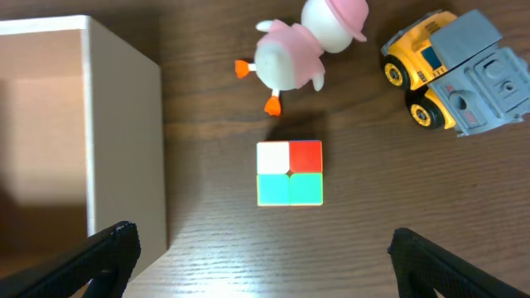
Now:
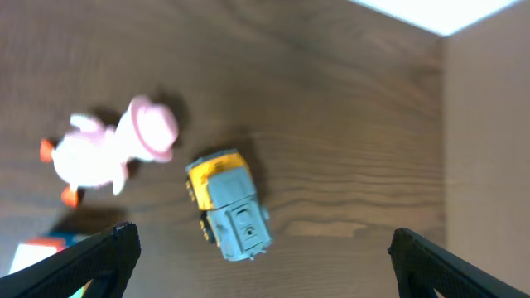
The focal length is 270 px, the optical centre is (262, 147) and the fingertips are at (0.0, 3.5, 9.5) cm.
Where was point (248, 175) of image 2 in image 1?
[485, 18]
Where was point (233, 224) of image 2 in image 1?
[478, 84]
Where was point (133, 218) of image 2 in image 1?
[334, 120]
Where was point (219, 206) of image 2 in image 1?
[455, 65]
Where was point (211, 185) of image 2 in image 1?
[437, 43]
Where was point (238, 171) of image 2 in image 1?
[470, 17]
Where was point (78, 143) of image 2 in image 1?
[272, 45]
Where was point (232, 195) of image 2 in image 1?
[470, 46]
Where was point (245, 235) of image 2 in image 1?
[502, 92]
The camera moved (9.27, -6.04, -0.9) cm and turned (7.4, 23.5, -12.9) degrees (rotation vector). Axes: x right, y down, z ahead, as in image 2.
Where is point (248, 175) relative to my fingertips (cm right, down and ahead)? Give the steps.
Same point in image 1: (485, 18)
Lens distortion: small
Without the rotation = (485, 18) rotated by (-7.4, -23.5, 12.9) degrees = (349, 109)
Disparity in x = 349 - 248 = 101 px
Pixels from centre = 349 - 262 = 87 px
Depth = (focal length * move right - pixels from centre * move ahead) / disparity = (270 * 9.27 - 87 * (-0.9)) / 101 = (2502.9 - (-78.3)) / 101 = 2581.2 / 101 = 25.6 cm
Right of the camera = (x - centre x) * depth / focal length = (248 - 262) * 25.6 / 270 = -1.3 cm
Down from the camera = (y - centre y) * depth / focal length = (175 - 147) * 25.6 / 270 = 2.7 cm
Offset = (right, down, depth) - fingertips = (-1.3, 2.7, 25.6) - (0.0, 3.5, 9.5) = (-1.3, -0.8, 16.1) cm
Is that point where the fingertips would close? no
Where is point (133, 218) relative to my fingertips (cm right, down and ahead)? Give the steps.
Same point in image 1: (334, 120)
Lens distortion: small
Without the rotation = (334, 120) rotated by (-7.4, -23.5, 12.9) degrees = (222, 159)
Disparity in x = 222 - 133 = 89 px
Pixels from centre = 222 - 262 = -40 px
Depth = (focal length * move right - pixels from centre * move ahead) / disparity = (270 * 9.27 - (-40) * (-0.9)) / 89 = (2502.9 - 36) / 89 = 2466.9 / 89 = 27.7 cm
Right of the camera = (x - centre x) * depth / focal length = (133 - 262) * 27.7 / 270 = -13.2 cm
Down from the camera = (y - centre y) * depth / focal length = (218 - 147) * 27.7 / 270 = 7.3 cm
Offset = (right, down, depth) - fingertips = (-13.2, 7.3, 27.7) - (0.0, 3.5, 9.5) = (-13.2, 3.8, 18.2) cm
Is that point where the fingertips would close? no
